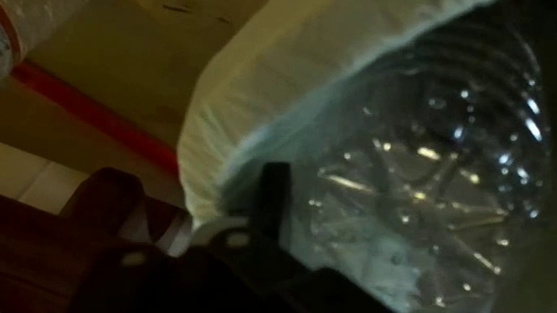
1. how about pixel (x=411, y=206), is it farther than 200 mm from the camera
no
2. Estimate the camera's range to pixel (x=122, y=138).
46.0 cm
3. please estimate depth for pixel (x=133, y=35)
39.6 cm
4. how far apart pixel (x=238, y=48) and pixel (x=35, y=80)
35.4 cm
